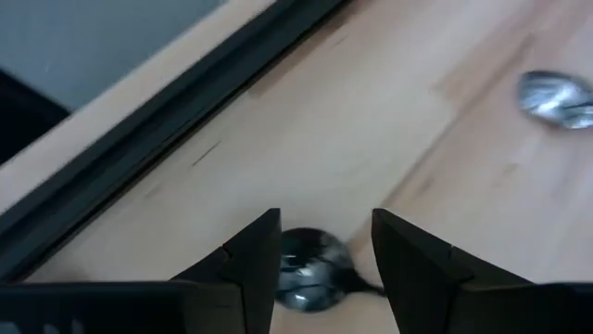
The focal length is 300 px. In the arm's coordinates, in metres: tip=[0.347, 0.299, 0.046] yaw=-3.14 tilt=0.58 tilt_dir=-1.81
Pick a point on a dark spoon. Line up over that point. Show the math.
Dark spoon: at (306, 269)
Spot straight below the gripper: (310, 225)
Offset right in the image ~ -0.004 m
Offset up in the image ~ -0.019 m
Image right, in the arm's axes = (cos(yaw), sin(yaw)) = (cos(-3.14), sin(-3.14)) = (-1.000, -0.002)
Image up, in the arm's axes = (-sin(yaw), cos(yaw)) = (0.002, -1.000)
Move = offset right * image right + offset up * image up = -0.004 * (-1.000, -0.002) + (-0.019) * (0.002, -1.000) = (0.004, 0.019) m
Goal = tip + move = (0.347, 0.299) + (0.004, 0.019) = (0.351, 0.318) m
Distance to move = sqrt(0.004**2 + 0.019**2) = 0.019 m
Lined up to begin with (within 0.02 m)? 0.019 < 0.02, so yes
